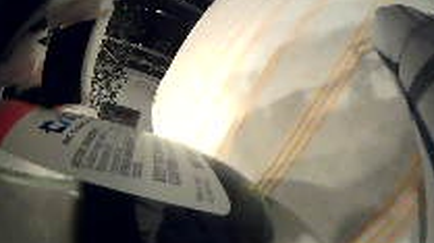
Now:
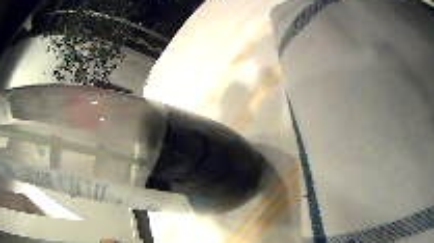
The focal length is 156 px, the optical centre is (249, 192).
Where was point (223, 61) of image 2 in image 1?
[246, 72]
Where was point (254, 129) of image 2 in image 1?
[315, 160]
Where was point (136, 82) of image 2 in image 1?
[142, 101]
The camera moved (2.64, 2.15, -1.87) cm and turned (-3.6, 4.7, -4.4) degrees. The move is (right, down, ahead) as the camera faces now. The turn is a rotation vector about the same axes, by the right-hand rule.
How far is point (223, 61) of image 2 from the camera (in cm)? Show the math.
In image 1: (246, 72)
Lens distortion: too large to triangulate
Estimated depth: about 14.4 cm
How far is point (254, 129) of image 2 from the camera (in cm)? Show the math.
In image 1: (315, 160)
Lens distortion: small
Without the rotation = (315, 160) rotated by (3.6, -4.7, 4.4) degrees = (304, 155)
Disparity in x = 304 - 254 = 50 px
Pixels from centre = 304 - 249 = 55 px
Depth = (focal length * move right - pixels from centre * move ahead) / disparity = (156 * 2.64 - 55 * (-1.87)) / 50 = (411.84 - (-102.85)) / 50 = 514.69 / 50 = 10.3 cm
